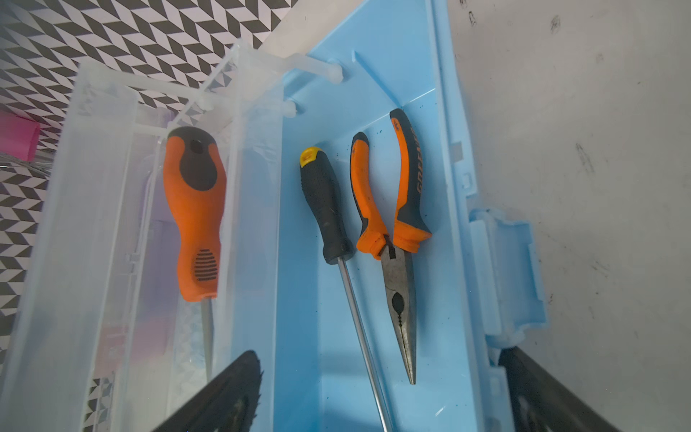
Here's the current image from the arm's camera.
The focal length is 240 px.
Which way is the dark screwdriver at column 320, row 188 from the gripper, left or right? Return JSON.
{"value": "left"}
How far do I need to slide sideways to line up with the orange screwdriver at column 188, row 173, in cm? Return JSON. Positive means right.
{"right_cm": -10.6}
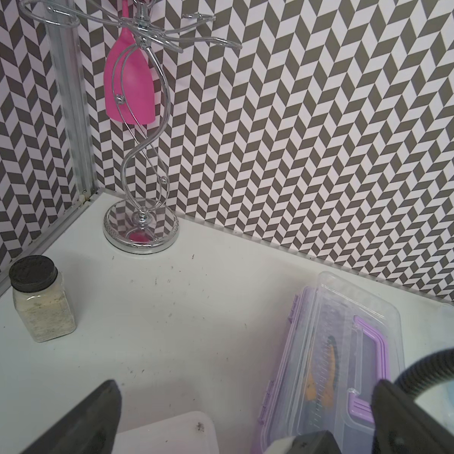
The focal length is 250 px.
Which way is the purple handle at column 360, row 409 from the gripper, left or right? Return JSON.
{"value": "right"}
